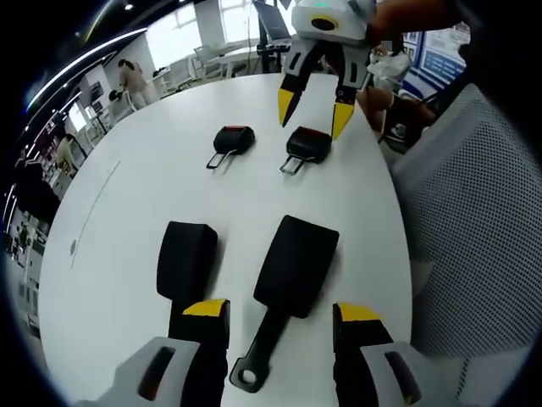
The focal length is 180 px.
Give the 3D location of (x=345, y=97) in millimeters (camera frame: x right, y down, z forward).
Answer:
(76, -135, 162)

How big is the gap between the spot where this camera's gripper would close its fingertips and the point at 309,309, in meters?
0.022

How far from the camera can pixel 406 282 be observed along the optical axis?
138 millimetres

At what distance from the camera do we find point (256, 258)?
0.165 m

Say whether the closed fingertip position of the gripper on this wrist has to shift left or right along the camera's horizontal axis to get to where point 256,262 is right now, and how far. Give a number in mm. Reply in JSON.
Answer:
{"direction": "left", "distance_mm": 25}

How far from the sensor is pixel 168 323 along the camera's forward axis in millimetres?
132

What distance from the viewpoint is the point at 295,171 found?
0.693 feet

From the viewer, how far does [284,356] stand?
0.118 m

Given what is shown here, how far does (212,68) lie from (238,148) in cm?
250.6

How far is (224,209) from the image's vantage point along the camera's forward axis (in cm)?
19.5

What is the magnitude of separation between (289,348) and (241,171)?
0.668 feet

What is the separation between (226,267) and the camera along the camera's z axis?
16.1 cm

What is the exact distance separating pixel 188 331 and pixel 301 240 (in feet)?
0.334

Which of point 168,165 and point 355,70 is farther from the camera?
point 168,165

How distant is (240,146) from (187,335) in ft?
0.755

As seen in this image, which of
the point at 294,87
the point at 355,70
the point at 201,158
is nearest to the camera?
the point at 355,70

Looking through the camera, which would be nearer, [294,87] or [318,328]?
[318,328]

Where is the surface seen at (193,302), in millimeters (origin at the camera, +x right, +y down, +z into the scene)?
(-76, 76, 133)

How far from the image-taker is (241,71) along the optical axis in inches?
65.28

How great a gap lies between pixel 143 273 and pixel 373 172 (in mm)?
315

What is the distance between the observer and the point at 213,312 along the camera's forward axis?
8.5cm

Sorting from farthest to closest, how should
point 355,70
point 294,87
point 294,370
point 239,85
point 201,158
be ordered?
point 239,85 > point 201,158 > point 294,87 > point 355,70 > point 294,370

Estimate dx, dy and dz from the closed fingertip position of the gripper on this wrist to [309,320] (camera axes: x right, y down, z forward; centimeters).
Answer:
(2.2, 3.0, 1.7)

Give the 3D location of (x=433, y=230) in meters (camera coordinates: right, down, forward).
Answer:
(0.176, 0.016, 0.149)

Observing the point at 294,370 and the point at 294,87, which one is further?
the point at 294,87

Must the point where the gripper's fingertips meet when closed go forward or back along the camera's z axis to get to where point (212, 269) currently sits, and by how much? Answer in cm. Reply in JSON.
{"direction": "forward", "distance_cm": 4.5}

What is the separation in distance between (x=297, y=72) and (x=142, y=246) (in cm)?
28.9
